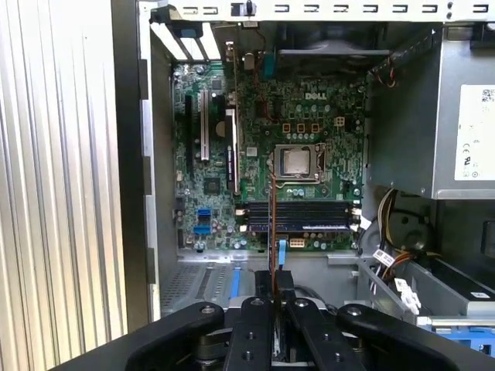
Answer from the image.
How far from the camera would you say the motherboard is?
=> about 39.1 centimetres
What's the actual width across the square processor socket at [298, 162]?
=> about 6.6 centimetres
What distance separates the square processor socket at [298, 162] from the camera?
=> about 39.1 centimetres
